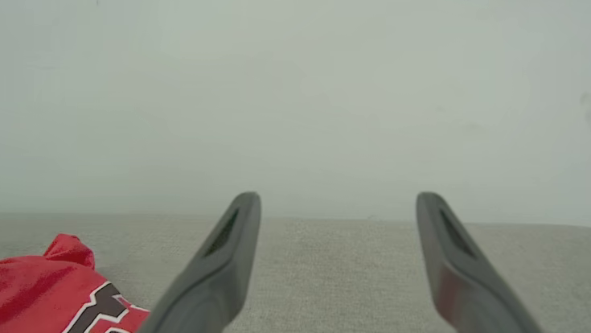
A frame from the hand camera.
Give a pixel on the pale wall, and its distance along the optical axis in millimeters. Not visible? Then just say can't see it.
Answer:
(334, 58), 563mm
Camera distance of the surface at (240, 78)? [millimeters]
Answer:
597mm
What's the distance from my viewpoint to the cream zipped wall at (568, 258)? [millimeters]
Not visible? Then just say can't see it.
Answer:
can't see it
